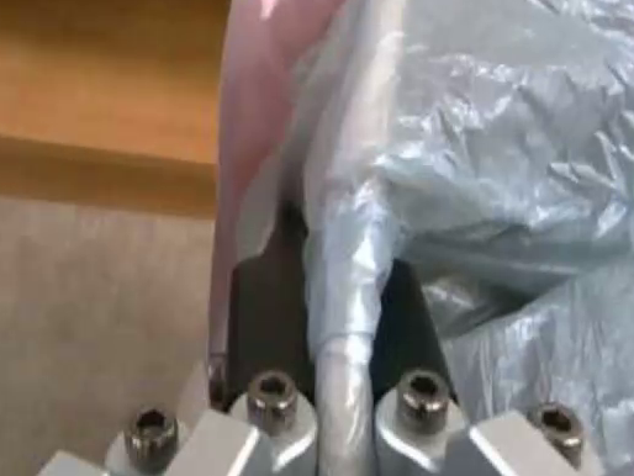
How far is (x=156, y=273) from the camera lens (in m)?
0.47

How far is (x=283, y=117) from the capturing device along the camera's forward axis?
5.84 inches

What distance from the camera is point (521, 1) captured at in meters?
0.12

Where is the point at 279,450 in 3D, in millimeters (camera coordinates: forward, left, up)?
(94, 6, -25)

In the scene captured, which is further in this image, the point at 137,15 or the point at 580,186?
the point at 137,15

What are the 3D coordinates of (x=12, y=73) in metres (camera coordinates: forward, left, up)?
(0.426, 0.225, 0.091)

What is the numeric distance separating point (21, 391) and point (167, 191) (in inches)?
6.12

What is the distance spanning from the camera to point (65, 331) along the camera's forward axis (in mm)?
424

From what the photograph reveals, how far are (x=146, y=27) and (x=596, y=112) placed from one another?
426 mm

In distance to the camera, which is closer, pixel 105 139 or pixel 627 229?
pixel 627 229

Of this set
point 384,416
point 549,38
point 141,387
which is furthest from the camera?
point 141,387

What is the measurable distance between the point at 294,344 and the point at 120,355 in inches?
13.75

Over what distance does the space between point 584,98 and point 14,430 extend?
1.239 ft

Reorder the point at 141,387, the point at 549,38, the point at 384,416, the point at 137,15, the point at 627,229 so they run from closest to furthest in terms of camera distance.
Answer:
the point at 384,416 → the point at 549,38 → the point at 627,229 → the point at 141,387 → the point at 137,15

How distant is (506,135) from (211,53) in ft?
1.35

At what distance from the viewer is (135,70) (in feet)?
1.53

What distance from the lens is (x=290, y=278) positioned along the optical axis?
0.12 metres

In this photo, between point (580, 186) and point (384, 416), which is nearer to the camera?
point (384, 416)

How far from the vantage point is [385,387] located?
0.342ft

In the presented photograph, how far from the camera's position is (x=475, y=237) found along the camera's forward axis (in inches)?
5.43

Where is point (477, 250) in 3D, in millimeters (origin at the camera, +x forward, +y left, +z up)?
(142, -36, -2)

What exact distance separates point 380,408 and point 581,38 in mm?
73

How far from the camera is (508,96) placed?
4.85 inches
